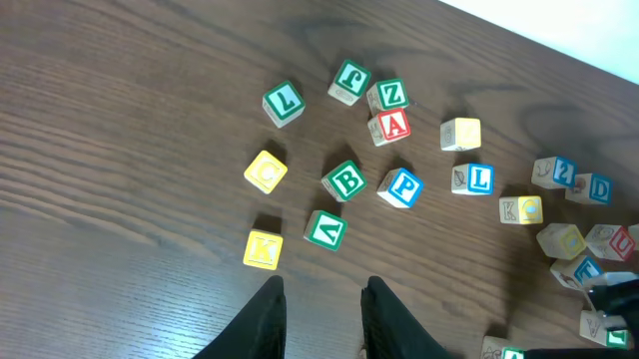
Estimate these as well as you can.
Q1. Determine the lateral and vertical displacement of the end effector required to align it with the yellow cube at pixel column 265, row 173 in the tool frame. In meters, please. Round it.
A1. 0.05 m to the left and 0.05 m down

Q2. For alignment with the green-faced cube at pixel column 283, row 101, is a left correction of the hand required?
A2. Yes

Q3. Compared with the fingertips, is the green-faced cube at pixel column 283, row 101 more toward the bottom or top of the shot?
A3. Top

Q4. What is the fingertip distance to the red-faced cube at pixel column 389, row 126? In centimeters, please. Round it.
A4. 26 cm

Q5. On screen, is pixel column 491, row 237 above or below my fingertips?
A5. Above

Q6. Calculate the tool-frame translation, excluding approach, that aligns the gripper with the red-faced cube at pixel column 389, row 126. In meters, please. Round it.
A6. 0.07 m to the right and 0.02 m down

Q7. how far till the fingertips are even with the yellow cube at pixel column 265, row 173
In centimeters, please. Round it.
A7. 20 cm

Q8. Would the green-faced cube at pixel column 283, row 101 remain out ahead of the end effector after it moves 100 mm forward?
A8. Yes

